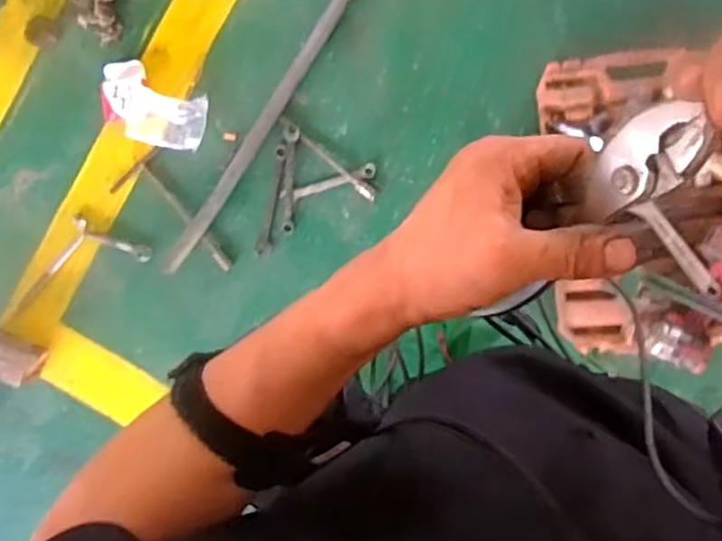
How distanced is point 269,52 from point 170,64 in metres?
0.205

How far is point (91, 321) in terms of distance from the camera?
1469mm

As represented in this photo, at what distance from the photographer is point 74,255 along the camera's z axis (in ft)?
4.765

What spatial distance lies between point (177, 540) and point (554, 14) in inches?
49.87

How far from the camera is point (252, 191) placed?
1.408m

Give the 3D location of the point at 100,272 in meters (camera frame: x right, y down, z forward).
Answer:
(-0.513, -0.007, 1.450)

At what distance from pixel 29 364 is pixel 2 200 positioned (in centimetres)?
33.1

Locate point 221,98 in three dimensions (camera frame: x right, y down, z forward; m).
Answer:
(-0.277, -0.354, 1.400)

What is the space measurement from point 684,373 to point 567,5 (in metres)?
0.739

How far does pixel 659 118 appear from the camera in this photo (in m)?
0.262

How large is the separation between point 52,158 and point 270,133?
454mm

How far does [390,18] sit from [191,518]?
1178mm

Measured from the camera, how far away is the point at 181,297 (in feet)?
4.771

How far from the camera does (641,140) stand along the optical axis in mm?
270

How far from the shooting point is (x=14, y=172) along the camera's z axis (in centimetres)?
145.7

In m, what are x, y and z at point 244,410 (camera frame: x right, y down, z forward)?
(-0.055, 0.064, 0.355)

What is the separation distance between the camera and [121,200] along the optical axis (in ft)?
4.772

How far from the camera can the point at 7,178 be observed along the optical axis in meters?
1.454
